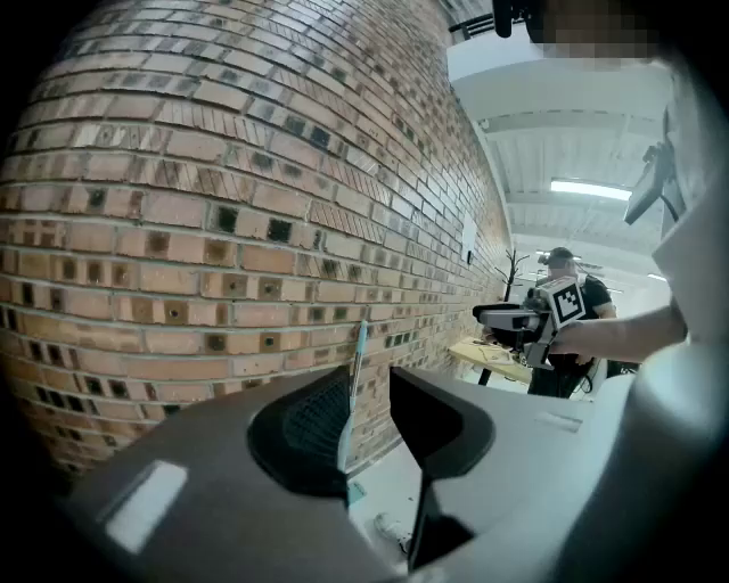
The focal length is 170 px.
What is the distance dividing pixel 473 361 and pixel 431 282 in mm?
753

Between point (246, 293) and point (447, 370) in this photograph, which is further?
point (447, 370)

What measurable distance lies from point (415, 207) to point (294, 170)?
0.444 meters

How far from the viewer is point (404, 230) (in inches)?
22.85

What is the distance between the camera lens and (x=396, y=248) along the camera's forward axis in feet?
1.871

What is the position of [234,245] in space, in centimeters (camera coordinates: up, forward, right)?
(7.8, 26.9, -24.8)

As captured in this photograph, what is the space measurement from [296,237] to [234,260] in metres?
0.136

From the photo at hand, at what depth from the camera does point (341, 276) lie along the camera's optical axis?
443 mm

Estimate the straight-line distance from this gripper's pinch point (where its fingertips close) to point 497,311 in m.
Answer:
0.266

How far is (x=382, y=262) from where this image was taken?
53.5 cm

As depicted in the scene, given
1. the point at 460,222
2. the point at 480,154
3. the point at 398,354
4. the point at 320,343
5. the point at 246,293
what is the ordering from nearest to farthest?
the point at 246,293 → the point at 320,343 → the point at 398,354 → the point at 460,222 → the point at 480,154

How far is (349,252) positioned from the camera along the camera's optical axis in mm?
446

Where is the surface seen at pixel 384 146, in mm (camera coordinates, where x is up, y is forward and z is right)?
(438, 443, 54)

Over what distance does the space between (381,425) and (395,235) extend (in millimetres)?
942

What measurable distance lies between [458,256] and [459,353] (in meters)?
0.713

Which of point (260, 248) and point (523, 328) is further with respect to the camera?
point (260, 248)

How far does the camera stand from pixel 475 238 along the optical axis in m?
1.162

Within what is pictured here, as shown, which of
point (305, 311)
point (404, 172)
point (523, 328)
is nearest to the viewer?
point (523, 328)

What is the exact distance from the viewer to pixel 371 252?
49.7cm

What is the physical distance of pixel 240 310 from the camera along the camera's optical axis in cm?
29.7

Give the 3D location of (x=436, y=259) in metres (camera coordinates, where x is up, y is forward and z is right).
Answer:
(0.133, 0.774, 0.331)

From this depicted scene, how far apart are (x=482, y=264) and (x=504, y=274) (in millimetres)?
1763

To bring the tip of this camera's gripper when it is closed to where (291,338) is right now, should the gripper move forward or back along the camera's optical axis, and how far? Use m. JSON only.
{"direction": "forward", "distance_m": 0.271}

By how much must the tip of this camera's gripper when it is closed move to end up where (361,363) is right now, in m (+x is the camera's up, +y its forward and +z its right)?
(-0.214, 0.455, -0.026)

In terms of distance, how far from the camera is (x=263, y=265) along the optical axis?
31.4 cm

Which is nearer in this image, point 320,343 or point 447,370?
point 320,343

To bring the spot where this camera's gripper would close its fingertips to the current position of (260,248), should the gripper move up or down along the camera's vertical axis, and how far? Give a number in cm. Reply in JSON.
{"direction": "up", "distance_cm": 12.9}
